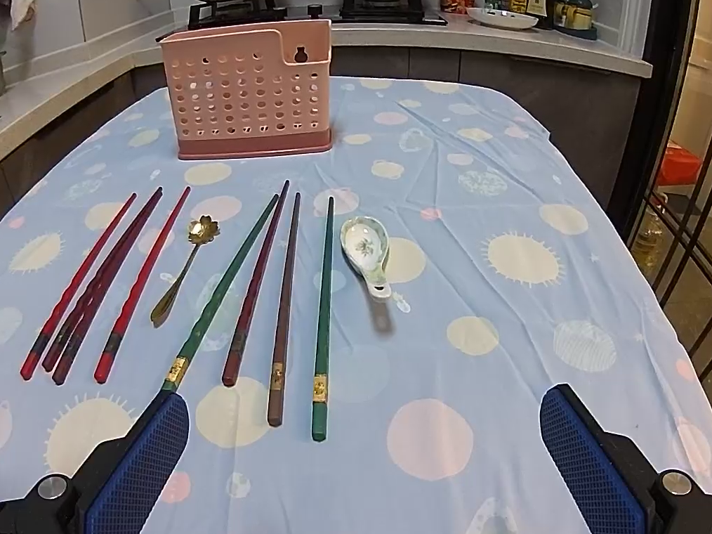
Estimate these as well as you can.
Suppose the pink perforated utensil holder @ (251, 93) gets the label 'larger item' and the white ceramic spoon @ (368, 254) gets 'smaller item'. Is that labeling mistaken? Answer: no
Is the x-value of the gold spoon @ (180, 268) larger than that of the white ceramic spoon @ (368, 254) in the image? Answer: no
Claim one: the pink perforated utensil holder @ (251, 93) is longer than the white ceramic spoon @ (368, 254). Claim two: the pink perforated utensil holder @ (251, 93) is shorter than the white ceramic spoon @ (368, 254). Which one can be accepted, claim one or claim two? Answer: claim one
Keeping the gold spoon @ (180, 268) visible while masking the white ceramic spoon @ (368, 254), from which side of the image should a card slide in: right or left? Answer: right
